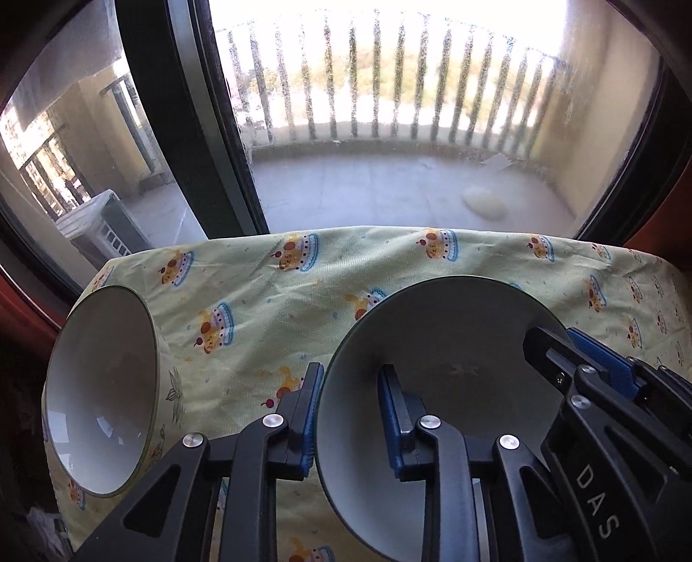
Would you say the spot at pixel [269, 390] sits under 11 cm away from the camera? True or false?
False

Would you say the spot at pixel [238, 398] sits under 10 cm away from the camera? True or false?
False

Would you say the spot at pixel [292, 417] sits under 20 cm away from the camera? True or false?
True

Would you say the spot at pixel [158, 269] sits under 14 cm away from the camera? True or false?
False

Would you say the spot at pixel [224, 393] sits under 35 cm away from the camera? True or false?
True

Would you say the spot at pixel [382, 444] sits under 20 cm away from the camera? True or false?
True

